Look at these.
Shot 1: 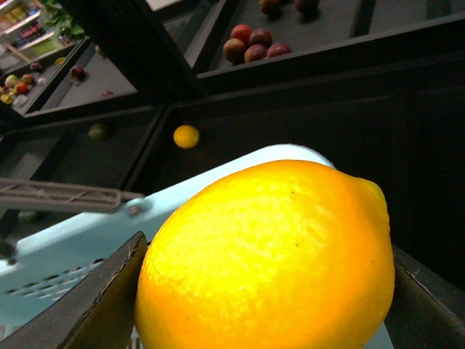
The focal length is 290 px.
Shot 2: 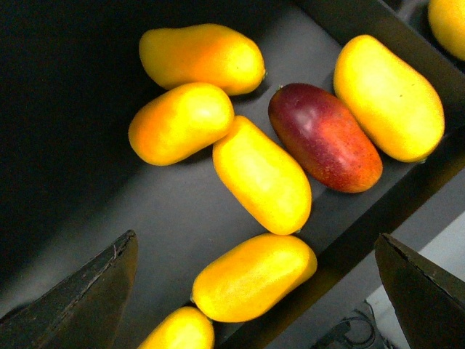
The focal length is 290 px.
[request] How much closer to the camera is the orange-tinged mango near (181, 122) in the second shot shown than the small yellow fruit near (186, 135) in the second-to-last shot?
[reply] 60.5 cm
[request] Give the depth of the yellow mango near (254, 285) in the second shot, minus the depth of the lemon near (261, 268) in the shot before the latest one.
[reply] 18.0 cm
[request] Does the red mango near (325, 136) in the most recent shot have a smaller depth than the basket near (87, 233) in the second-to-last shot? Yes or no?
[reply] No
